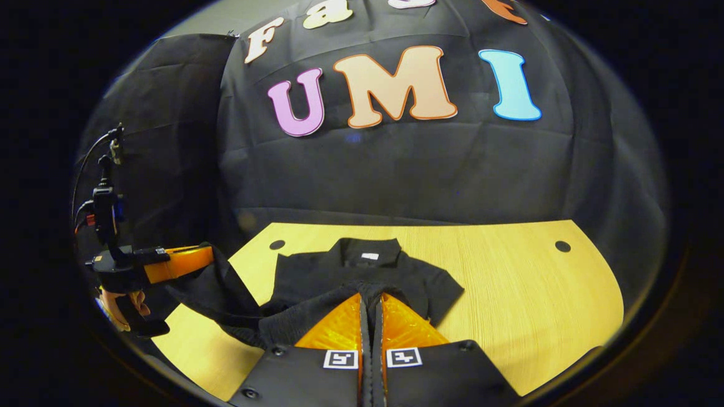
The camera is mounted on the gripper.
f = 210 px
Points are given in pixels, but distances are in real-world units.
Point (425, 74) to point (373, 186), how far?
18.4 inches

Tell me how far into the scene point (302, 369) sits, measured from the camera.
1.9 inches

Let me check the distance from point (415, 102) to point (478, 361).
26.1 inches

depth from camera for point (373, 186)
28.0 inches

Depth estimate for point (400, 185), please.
26.5 inches

dist point (407, 288) to point (400, 185)?
16.6 inches

Point (425, 74) is how far from the camera?
19.3 inches

